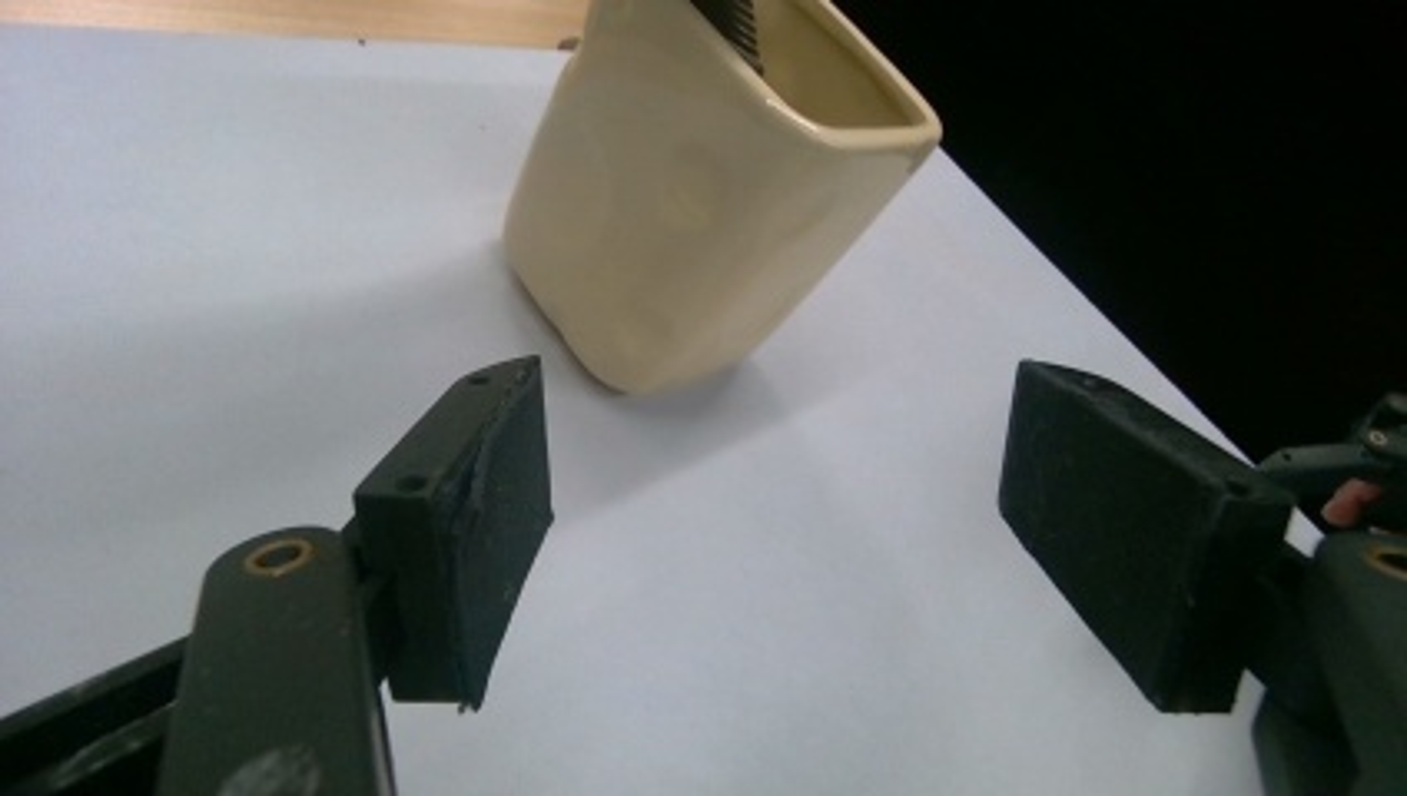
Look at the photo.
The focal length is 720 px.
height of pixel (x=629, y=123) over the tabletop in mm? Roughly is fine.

81 millimeters.

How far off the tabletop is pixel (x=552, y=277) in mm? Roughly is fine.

22 millimeters.

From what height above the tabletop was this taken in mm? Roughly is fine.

175 millimeters.

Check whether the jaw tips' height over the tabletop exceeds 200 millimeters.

No.

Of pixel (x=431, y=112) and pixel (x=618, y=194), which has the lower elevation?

Pixel (x=431, y=112).

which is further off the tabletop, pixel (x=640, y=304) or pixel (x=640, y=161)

Pixel (x=640, y=161).

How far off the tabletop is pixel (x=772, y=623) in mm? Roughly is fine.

0 millimeters.

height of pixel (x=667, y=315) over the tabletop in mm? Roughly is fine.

46 millimeters.

